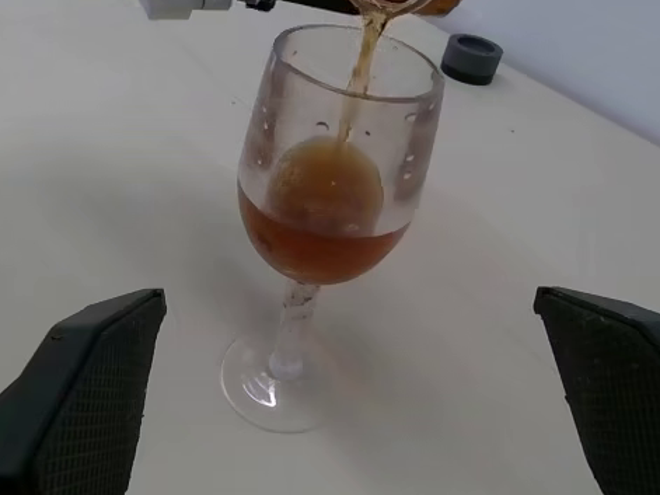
Relative to the camera, the drink at column 315, row 239 sits at a depth of 204 millimetres.
The camera is separated from the surface at column 164, row 303 by 103 millimetres.
A straight line from the surface at column 405, row 450 to the drink at column 315, row 239 would be 140 millimetres long.
Looking through the camera, the surface at column 67, row 463 is about 61 millimetres away.
Of the surface at column 318, row 100 and the surface at column 51, row 407, the camera is farther from the surface at column 318, row 100.
Measured from the camera, the surface at column 475, row 48 sits behind the surface at column 358, row 229 by 480 millimetres.
The image puts the surface at column 405, row 450 at a depth of 283 millimetres.
The real-world distance between the surface at column 358, row 229 and the surface at column 318, row 100 is approximately 50 millimetres.
